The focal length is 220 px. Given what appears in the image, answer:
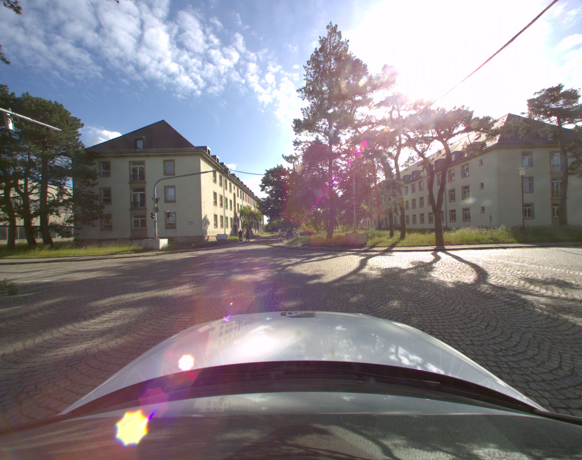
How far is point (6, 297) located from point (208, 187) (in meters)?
27.4

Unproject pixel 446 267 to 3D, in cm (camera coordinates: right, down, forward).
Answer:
(552, 139, 791)

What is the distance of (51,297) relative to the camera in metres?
5.56

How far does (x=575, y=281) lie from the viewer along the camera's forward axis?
577cm

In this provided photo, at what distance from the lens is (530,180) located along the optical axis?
29705 mm

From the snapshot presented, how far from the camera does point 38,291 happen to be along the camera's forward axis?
20.8 feet

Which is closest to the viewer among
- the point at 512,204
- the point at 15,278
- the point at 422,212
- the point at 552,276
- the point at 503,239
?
the point at 552,276

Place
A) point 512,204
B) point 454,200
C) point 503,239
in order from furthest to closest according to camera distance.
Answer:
point 454,200, point 512,204, point 503,239

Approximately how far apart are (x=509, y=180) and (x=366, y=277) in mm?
36154

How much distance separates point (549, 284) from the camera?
17.7 ft

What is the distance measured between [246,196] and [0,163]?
41066 mm

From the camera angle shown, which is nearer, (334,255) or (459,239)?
(334,255)

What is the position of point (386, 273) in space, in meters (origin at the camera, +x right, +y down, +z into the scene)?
(2.97, 1.44, 7.09)

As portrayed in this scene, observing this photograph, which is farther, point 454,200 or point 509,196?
point 454,200

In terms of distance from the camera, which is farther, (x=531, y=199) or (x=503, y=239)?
(x=531, y=199)

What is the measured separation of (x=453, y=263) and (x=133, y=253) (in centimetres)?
2137

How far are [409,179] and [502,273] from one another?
168 feet

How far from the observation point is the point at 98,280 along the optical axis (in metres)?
7.52

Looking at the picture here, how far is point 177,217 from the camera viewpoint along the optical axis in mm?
28541

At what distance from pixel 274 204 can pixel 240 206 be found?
17135mm

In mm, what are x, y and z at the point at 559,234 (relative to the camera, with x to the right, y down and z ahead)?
(20278, 463, 16703)

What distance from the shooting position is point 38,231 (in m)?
21.1

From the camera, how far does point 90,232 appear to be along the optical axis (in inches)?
1124
